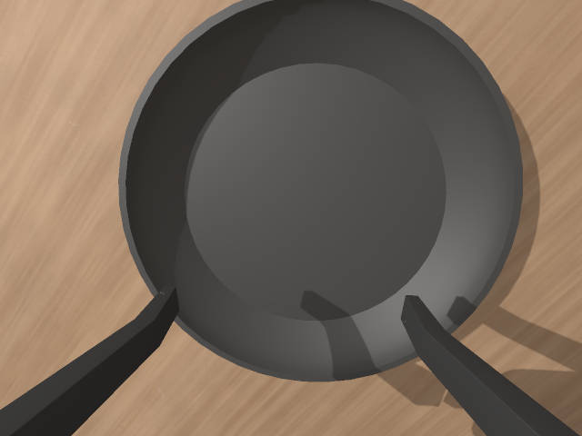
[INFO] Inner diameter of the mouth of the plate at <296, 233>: 16.0cm
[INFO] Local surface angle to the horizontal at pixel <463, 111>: 45°
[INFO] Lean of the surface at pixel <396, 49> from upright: 46°
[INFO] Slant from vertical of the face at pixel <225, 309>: 49°
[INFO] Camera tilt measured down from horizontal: 76°
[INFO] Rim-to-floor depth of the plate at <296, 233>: 1.9cm
